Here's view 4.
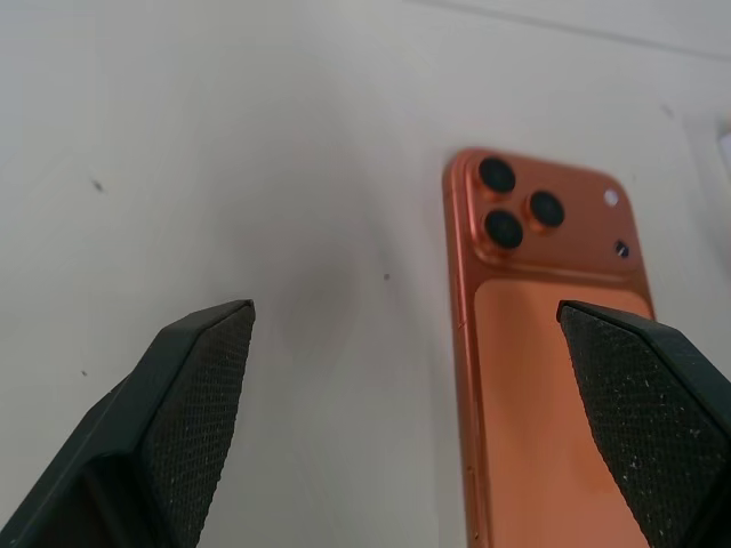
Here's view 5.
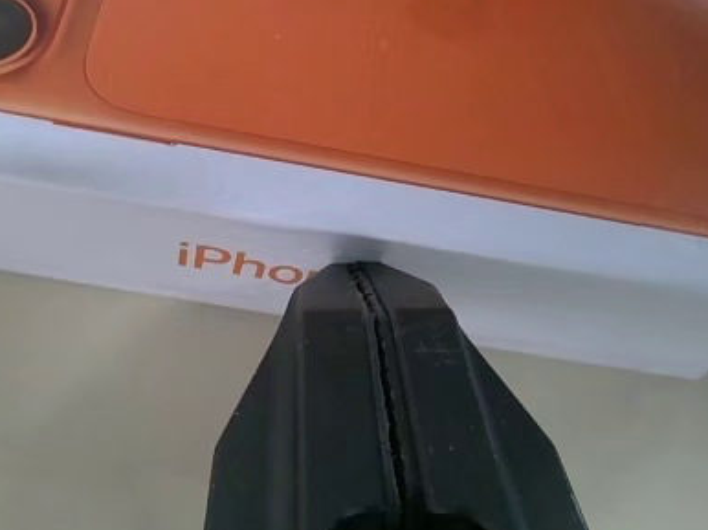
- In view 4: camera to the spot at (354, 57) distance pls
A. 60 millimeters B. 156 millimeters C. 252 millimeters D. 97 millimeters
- B.
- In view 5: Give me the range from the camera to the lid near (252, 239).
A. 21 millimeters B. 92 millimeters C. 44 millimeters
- B.
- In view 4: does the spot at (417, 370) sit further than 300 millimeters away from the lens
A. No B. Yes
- A.
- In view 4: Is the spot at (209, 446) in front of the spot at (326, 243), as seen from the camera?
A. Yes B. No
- A.
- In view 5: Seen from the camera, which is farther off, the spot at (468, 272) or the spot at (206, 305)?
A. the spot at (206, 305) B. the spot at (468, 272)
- A.
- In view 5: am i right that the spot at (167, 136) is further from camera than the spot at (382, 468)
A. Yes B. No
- A.
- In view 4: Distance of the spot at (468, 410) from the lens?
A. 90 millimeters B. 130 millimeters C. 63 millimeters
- B.
